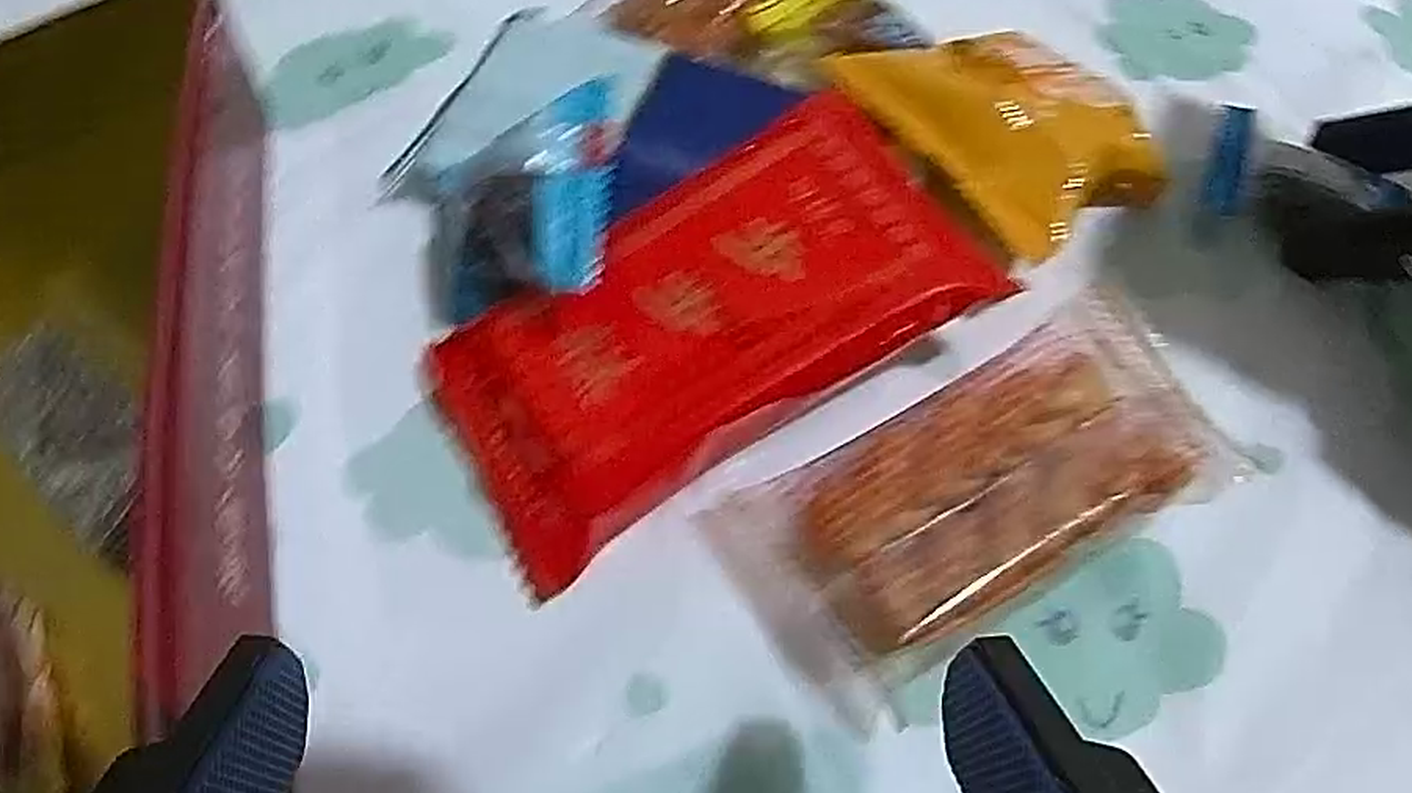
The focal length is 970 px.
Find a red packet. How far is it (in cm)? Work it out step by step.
Location: (773, 278)
Edge pixels: (481, 477), (917, 189)
Size in pixels = √((917 − 481)² + (477 − 189)²) = 523 px
True size ≈ 10.5 cm
Depth = focal length × true size / size in pixels = 970 × 10.5 / 523 = 19.5 cm
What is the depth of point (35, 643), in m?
0.17
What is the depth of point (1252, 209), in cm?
21.4
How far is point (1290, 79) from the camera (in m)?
0.24
